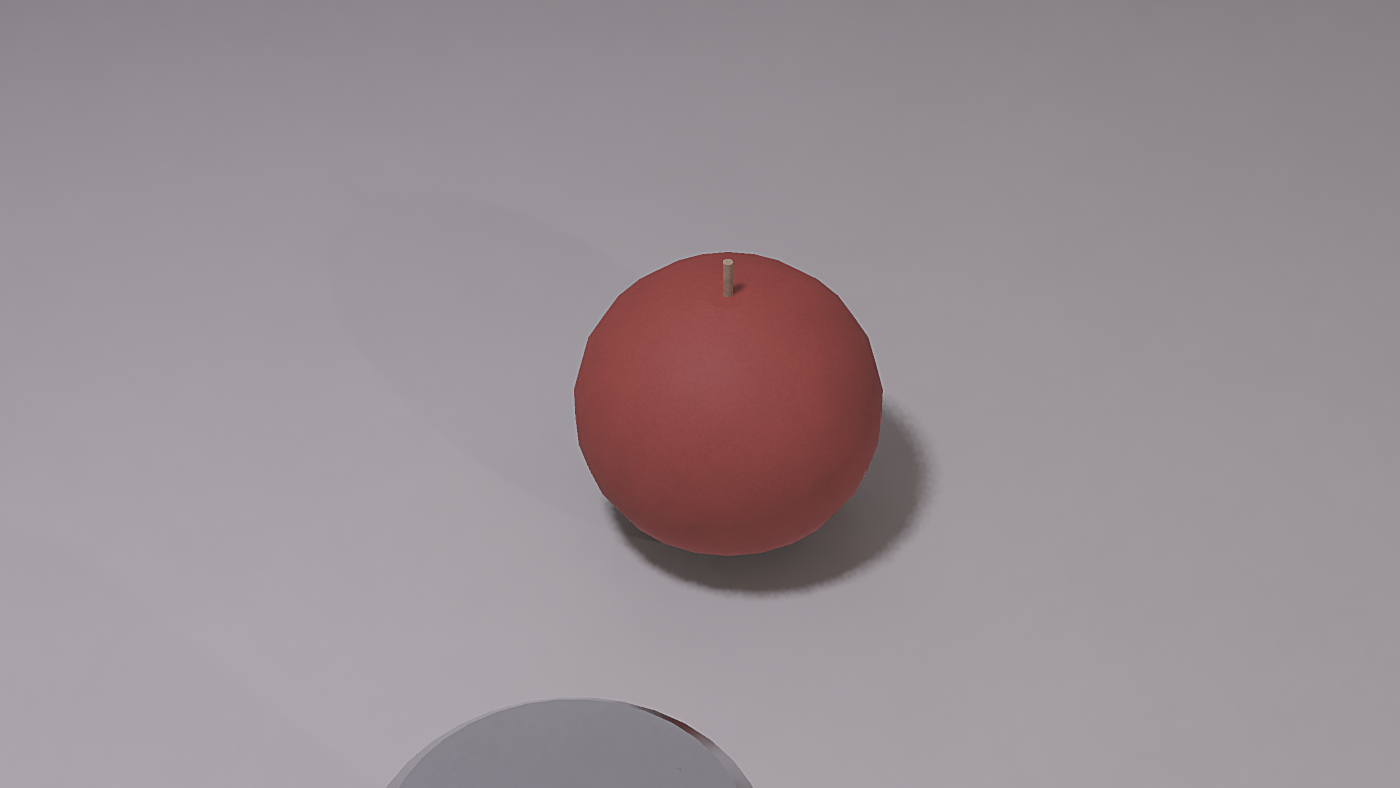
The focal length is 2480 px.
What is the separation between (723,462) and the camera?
0.602 meters

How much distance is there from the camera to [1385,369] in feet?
2.305

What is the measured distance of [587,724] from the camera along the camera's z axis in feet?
1.519

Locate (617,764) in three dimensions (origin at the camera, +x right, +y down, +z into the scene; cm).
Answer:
(-1.5, 6.8, 45.6)

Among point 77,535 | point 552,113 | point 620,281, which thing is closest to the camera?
point 77,535

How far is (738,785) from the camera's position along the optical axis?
0.453 metres

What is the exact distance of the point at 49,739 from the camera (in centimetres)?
60.5

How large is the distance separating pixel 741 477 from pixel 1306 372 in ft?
0.625

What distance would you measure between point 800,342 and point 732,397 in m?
0.023

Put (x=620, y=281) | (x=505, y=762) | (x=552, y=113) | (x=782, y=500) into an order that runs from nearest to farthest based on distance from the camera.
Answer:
(x=505, y=762), (x=782, y=500), (x=620, y=281), (x=552, y=113)

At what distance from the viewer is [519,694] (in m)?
0.614

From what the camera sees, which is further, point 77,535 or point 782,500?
point 77,535

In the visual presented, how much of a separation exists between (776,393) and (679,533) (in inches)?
1.82

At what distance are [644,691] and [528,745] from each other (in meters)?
0.157

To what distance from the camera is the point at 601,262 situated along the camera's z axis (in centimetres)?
74.2

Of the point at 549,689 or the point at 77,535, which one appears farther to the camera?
the point at 77,535

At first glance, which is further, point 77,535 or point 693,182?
point 693,182

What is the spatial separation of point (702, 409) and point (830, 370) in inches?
1.35

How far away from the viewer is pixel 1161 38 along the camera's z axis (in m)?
0.829

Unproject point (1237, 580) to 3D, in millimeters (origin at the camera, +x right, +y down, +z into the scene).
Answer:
(139, 48, 641)

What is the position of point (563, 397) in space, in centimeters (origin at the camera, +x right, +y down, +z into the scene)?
(-3.8, 0.1, 69.7)

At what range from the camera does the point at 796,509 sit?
24.21 inches
